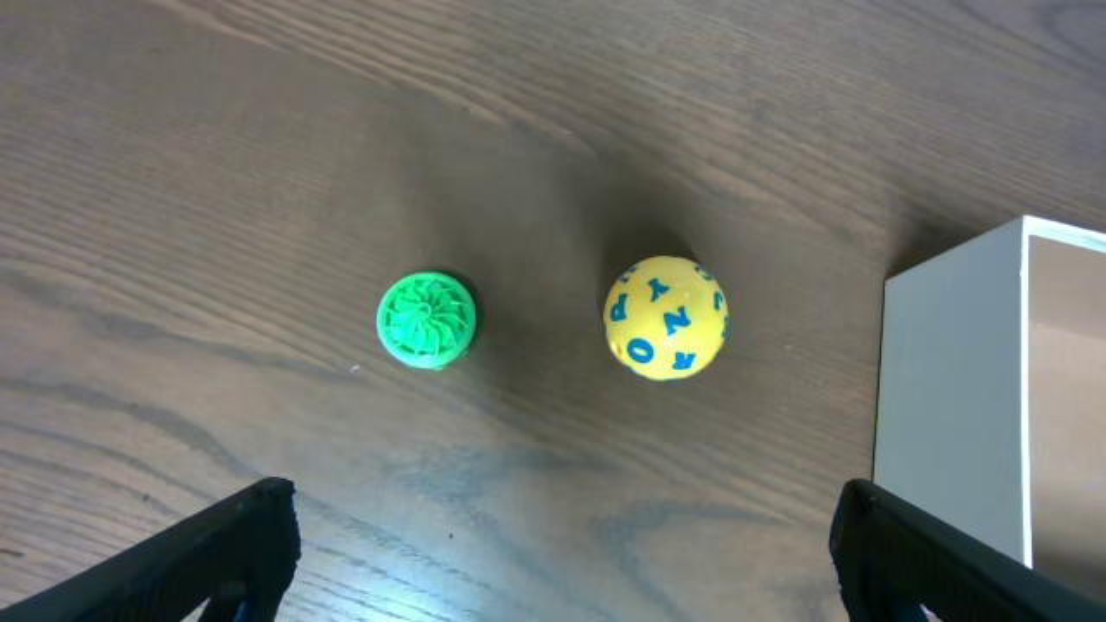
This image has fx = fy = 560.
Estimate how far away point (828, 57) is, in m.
0.399
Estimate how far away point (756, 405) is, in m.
0.329
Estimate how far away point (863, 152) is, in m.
0.381
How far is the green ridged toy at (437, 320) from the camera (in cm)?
28.8
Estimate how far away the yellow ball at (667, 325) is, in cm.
28.2
